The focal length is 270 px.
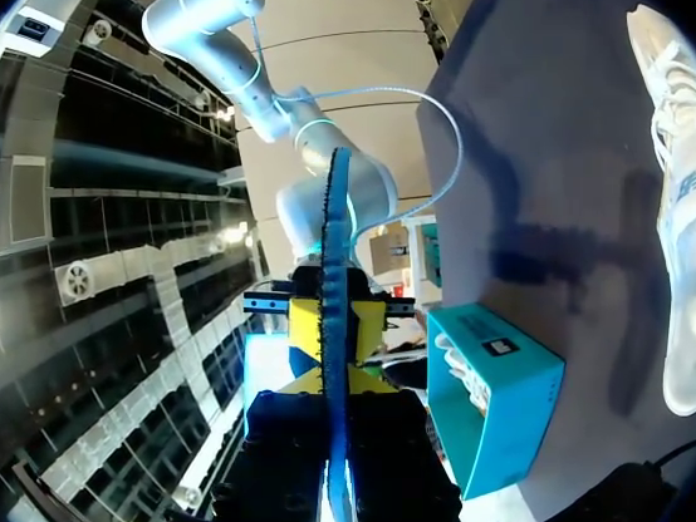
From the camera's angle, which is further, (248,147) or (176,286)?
(176,286)

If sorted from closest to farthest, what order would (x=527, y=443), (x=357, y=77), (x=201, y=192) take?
1. (x=527, y=443)
2. (x=357, y=77)
3. (x=201, y=192)

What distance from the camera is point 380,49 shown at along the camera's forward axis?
1757 mm

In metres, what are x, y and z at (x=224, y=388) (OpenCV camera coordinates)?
(-3.172, 3.297, 5.760)

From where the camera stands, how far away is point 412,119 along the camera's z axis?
1907mm

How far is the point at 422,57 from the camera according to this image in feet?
5.775

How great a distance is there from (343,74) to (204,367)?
20.548ft

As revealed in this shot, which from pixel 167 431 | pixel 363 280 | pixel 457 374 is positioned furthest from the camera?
pixel 167 431

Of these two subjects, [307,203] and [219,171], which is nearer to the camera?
[307,203]

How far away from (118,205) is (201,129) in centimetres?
332.0

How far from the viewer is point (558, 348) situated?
0.975ft

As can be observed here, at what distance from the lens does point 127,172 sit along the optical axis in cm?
363.3

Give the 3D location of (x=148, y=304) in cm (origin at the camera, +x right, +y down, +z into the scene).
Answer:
(-387.9, 84.2, 407.9)

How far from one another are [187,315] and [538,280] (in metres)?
6.321

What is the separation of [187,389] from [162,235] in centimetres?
341.6

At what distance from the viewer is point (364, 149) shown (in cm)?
201.2

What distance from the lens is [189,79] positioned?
191.68 inches

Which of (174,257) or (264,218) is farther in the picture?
(174,257)

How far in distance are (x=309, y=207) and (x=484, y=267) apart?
446 mm

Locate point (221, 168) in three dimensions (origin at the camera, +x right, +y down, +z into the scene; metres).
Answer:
(-3.605, -2.670, 6.699)

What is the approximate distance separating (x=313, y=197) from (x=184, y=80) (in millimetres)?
7297

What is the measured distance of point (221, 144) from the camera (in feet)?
21.814

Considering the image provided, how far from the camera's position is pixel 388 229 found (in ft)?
5.670
